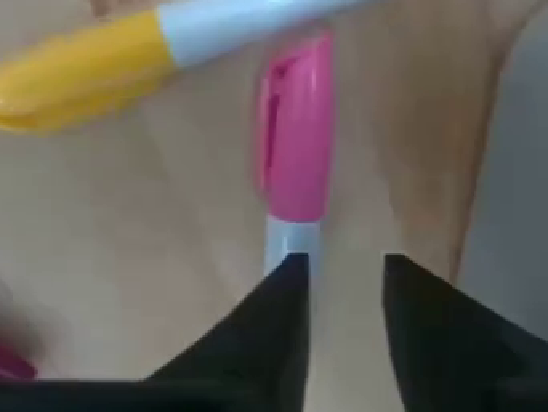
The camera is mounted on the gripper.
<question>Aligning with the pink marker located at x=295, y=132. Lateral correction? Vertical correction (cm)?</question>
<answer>Aligning the claw with the pink marker located at x=295, y=132 in the gripper frame takes 1.1 centimeters to the left and 2.7 centimeters up.</answer>
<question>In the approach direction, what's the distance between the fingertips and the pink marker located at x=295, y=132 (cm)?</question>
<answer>The approach-axis offset between the TCP and the pink marker located at x=295, y=132 is 1.2 centimeters.</answer>
